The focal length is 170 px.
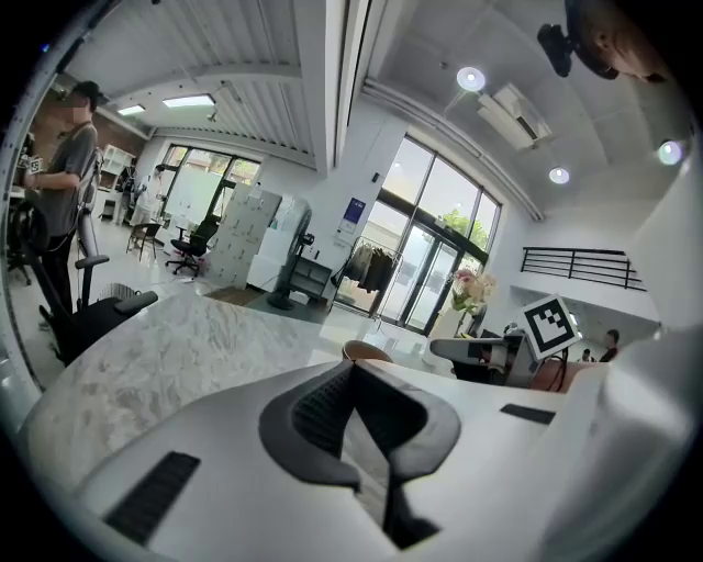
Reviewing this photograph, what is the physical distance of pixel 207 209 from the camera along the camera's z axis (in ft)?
9.421

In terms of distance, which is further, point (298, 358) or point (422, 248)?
point (422, 248)

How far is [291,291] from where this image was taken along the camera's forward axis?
275.9 cm

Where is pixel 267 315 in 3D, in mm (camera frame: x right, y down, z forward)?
(-228, 95, 417)

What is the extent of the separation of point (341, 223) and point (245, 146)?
266.8 centimetres

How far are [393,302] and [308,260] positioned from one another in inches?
84.49

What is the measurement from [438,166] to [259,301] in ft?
16.080

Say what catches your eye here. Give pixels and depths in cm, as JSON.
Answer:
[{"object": "bowl", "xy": [369, 352], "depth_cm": 37.6}]

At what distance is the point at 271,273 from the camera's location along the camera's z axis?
2.567 metres

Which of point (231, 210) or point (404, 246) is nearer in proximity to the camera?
point (231, 210)

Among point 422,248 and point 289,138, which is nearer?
point 289,138

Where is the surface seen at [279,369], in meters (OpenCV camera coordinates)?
(-0.127, 0.157, 0.259)

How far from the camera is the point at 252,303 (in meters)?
1.991

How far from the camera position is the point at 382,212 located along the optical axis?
11.201 ft

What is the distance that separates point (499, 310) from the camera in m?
3.936

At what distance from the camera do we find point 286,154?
8.749 feet

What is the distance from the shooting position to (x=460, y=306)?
0.496 m

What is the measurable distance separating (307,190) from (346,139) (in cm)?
140.6
